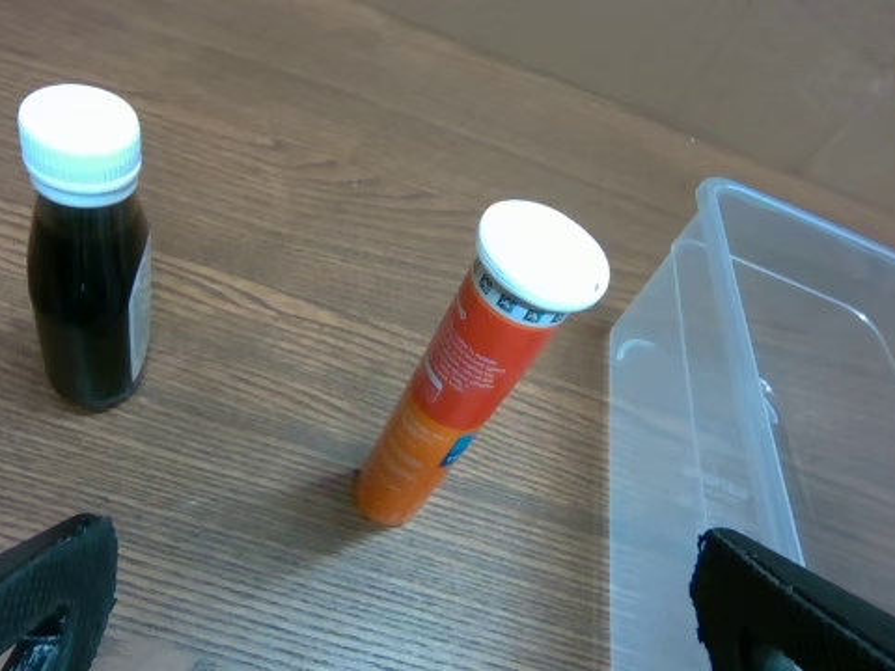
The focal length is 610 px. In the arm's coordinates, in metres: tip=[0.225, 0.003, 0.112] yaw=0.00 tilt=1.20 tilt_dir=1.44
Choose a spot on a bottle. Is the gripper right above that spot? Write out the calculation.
Bottle: at (79, 123)
Going straight down, the gripper lands: below the picture
Offset right in the picture ≈ -0.085 m
Offset up in the picture ≈ 0.109 m
Picture right, in the arm's axes = (cos(yaw), sin(yaw)) = (cos(0.00), sin(0.00)) = (1.000, 0.000)
Picture up, in the arm's axes = (-sin(yaw), cos(yaw)) = (0.000, 1.000)
Move = offset right × picture right + offset up × picture up = -0.085 × (1.000, 0.000) + 0.109 × (0.000, 1.000) = (-0.085, 0.109) m
New position = tip + move = (0.225, 0.003) + (-0.085, 0.109) = (0.140, 0.112) m
Distance to move = √((-0.085)² + 0.109²) = 0.138 m
Lined up (within 0.02 m)? 0.138 ≥ 0.02, so no
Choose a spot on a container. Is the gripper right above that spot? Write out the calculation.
Container: at (804, 379)
Going straight down, the gripper lands: below the picture
Offset right in the picture ≈ 0.286 m
Offset up in the picture ≈ 0.182 m
Picture right, in the arm's axes = (cos(yaw), sin(yaw)) = (cos(0.00), sin(0.00)) = (1.000, 0.000)
Picture up, in the arm's axes = (-sin(yaw), cos(yaw)) = (0.000, 1.000)
Move = offset right × picture right + offset up × picture up = 0.286 × (1.000, 0.000) + 0.182 × (0.000, 1.000) = (0.286, 0.182) m
New position = tip + move = (0.225, 0.003) + (0.286, 0.182) = (0.511, 0.185) m
Distance to move = √(0.286² + 0.182²) = 0.339 m
Lined up (within 0.02 m)? 0.339 ≥ 0.02, so no
